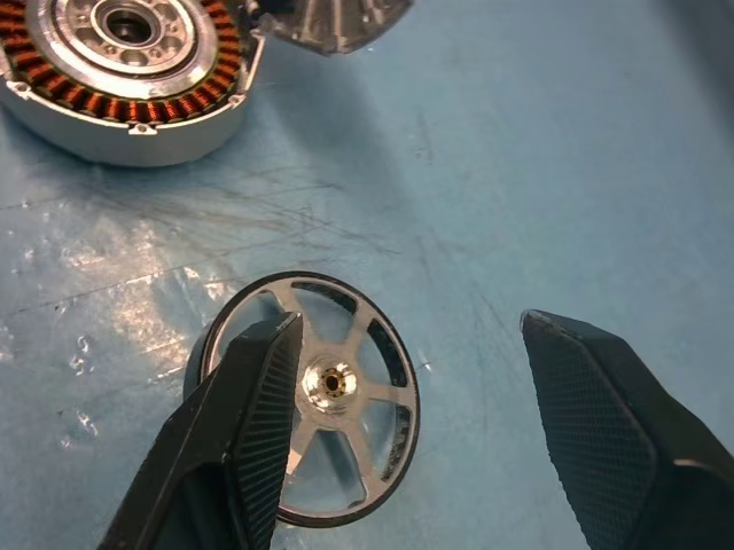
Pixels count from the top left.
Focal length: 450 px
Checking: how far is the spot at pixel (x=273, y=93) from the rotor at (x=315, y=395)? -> 144 mm
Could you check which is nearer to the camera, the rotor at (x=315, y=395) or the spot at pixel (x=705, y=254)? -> The rotor at (x=315, y=395)
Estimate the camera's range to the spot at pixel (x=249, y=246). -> 187 mm
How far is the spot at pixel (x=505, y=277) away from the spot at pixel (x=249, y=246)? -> 135 mm
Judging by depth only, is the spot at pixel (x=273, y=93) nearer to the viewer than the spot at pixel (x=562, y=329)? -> No
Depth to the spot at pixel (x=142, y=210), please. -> 173 mm
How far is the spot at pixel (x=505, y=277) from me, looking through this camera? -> 242 mm
